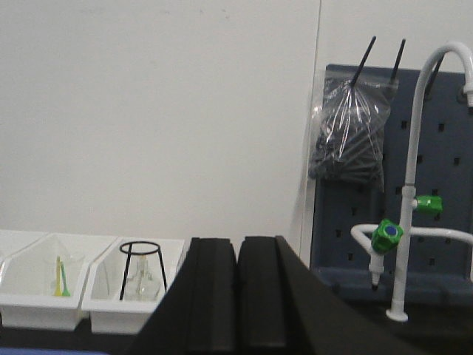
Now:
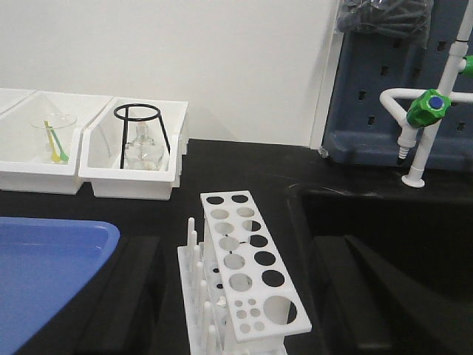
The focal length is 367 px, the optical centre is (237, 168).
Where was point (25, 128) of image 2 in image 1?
[35, 266]
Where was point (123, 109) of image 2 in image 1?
[127, 246]
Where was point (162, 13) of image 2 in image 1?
[166, 168]
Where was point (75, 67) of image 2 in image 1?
[87, 213]
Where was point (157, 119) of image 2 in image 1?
[156, 254]
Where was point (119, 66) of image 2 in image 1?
[126, 211]
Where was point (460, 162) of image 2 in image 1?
[438, 294]
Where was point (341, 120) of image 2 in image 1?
[323, 257]
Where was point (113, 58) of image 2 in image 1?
[121, 205]
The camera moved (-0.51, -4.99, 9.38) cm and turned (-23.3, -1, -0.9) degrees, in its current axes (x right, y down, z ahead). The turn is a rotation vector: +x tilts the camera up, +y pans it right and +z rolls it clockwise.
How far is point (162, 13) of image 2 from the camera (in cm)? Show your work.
In image 1: (166, 168)
Lens distortion: small
With the camera's turn undone = (166, 168) rotated by (23.3, 1, 0.9) degrees = (168, 9)
Disparity in x = 168 - 162 = 6 px, too small to triangulate
Estimated depth ≈ 75.6 cm
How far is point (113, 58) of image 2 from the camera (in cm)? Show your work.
In image 1: (121, 205)
Lens distortion: small
With the camera's turn undone = (121, 205) rotated by (23.3, 1, 0.9) degrees = (124, 50)
Disparity in x = 124 - 113 = 11 px
Pixels from centre = 124 - 237 = -113 px
Depth = (focal length * move right - pixels from centre * move ahead) / disparity = (367 * (-0.51) - (-113) * 9.38) / 11 = (-187.17 - (-1059.94)) / 11 = 872.77 / 11 = 79.3 cm
